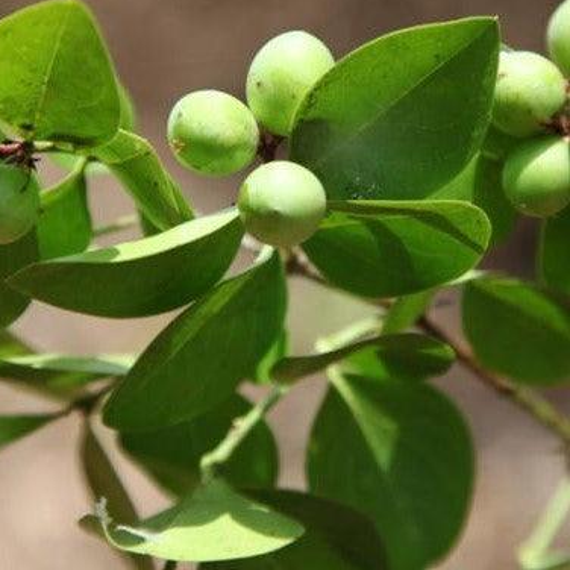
Judging by the image, how wide do you think the plant branch at pixel (238, 432) is, in inches? Reply in plain English.

The plant branch at pixel (238, 432): about 0.1 inches.

Estimate the actual length of the round fruit at pixel (285, 78). Measure in inches. Reply in plain English.

Around 0.6 inches, longest side.

